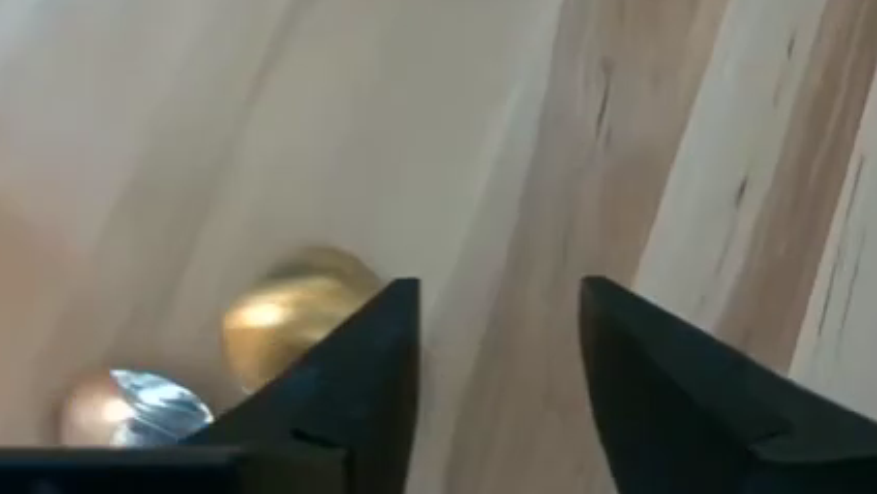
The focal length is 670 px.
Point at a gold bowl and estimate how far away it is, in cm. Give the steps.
Position in the image: (296, 323)
Edge pixels: (228, 359), (355, 255)
Size in the image = sqrt((355 - 228)^2 + (359 - 255)^2) = 164 px
Real size ≈ 4.1 cm
Distance = focal length * real size / size in the image = 670 * 4.1 / 164 = 16.7 cm
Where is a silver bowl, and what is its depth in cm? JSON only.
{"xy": [131, 406], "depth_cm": 16.4}
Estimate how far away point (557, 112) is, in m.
0.18
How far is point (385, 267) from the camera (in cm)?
17.5
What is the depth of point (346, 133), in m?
0.18
